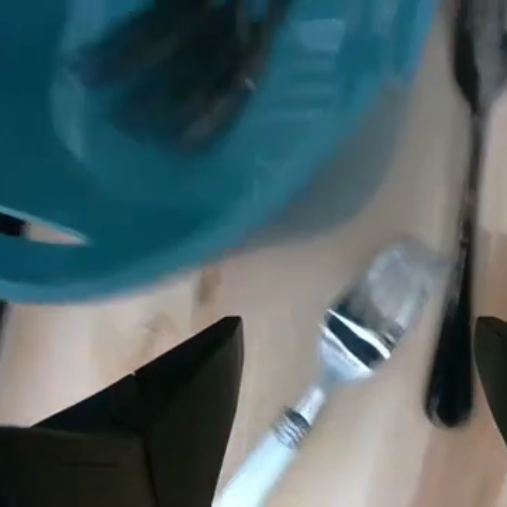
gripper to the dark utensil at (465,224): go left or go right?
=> Going by the photo, right.
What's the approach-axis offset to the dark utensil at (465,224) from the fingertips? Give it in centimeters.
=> 5.5 centimeters forward.
